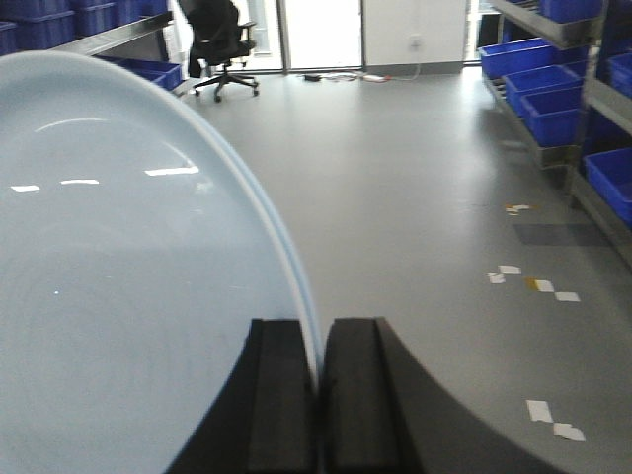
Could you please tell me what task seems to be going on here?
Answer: Handling a large, pale, rounded object
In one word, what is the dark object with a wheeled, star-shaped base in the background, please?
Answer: Chair
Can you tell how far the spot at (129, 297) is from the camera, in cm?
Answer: 15.9 cm
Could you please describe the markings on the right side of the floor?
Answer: There are small pale patches on the grey floor, some with a bit of yellow.
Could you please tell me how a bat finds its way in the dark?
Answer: Many bats make high-pitched calls and listen for the echoes.
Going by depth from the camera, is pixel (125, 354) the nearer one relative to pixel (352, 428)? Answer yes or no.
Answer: No
